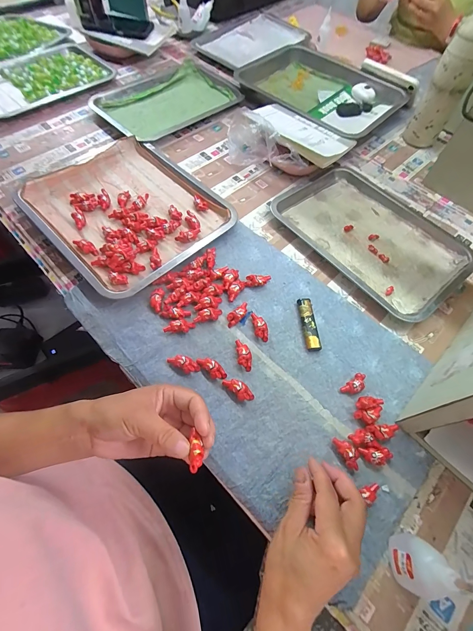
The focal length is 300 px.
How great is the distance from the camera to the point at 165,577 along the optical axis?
34.7 cm

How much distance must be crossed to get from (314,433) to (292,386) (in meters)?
0.061

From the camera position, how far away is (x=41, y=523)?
248 millimetres

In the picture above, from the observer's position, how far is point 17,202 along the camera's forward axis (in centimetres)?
51.1

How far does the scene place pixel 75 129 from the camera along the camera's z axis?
651 mm

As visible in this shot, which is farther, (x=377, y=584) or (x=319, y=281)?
(x=319, y=281)

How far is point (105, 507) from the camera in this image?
1.134ft

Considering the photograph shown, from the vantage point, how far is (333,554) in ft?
0.794

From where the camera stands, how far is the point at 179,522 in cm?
43.3

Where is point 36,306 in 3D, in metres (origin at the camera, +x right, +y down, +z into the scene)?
(-0.493, -0.021, 0.730)

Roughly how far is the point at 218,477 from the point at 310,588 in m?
0.132

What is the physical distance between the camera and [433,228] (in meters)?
0.537

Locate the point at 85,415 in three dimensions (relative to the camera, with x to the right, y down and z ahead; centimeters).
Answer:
(-14.8, 9.8, 29.1)

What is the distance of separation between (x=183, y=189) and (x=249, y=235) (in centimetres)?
16.2

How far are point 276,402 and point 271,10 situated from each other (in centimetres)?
126.7

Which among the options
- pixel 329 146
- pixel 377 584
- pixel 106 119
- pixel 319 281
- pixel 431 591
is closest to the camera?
pixel 431 591

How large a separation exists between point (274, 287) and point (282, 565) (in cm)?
32.9

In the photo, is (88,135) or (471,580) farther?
(88,135)

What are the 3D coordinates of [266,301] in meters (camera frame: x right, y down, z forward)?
(0.044, -0.021, 0.447)

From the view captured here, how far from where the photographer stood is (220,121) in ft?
2.190

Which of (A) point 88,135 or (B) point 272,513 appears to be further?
(A) point 88,135

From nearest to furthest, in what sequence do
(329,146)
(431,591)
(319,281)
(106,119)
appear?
(431,591), (319,281), (329,146), (106,119)

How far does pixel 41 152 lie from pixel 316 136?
545mm
